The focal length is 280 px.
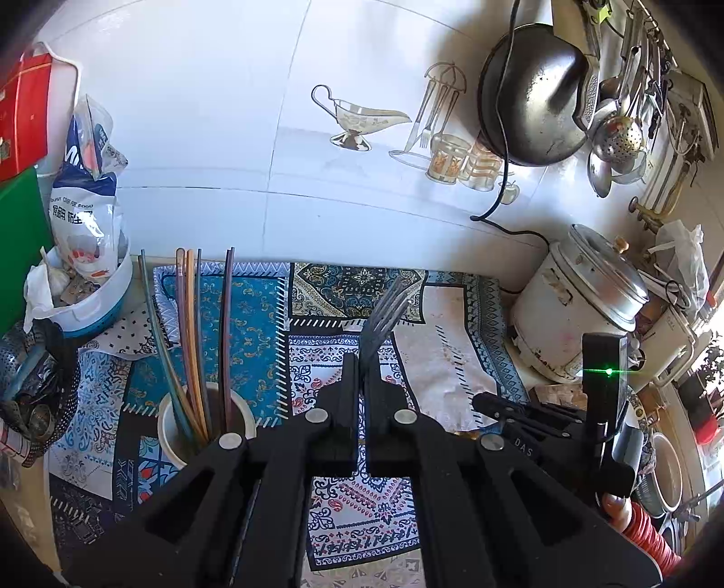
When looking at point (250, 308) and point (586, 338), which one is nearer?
point (586, 338)

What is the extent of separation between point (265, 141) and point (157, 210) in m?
0.20

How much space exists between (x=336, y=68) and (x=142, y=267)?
0.985ft

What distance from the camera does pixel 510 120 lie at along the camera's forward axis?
266 millimetres

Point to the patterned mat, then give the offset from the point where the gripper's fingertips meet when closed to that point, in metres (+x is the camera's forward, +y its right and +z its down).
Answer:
[253, 316], offset (0.274, -0.167, 0.004)

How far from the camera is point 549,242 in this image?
508mm

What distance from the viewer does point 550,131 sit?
0.27 meters

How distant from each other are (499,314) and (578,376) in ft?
0.74

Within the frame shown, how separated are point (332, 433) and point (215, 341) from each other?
1.119 feet

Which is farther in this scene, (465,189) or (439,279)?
(439,279)

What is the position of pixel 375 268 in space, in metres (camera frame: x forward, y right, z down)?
(0.473, 0.021, -0.039)

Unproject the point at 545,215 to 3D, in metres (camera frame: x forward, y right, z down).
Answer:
(0.458, 0.369, -0.153)

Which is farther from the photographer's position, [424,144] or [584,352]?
[424,144]

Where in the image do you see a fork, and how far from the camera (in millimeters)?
[382, 316], 128 millimeters

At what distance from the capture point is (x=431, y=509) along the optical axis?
0.04 metres

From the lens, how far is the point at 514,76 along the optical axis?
21.8 cm

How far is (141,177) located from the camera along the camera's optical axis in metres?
0.28

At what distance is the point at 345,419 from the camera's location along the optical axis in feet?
0.27

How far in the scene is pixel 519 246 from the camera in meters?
0.50
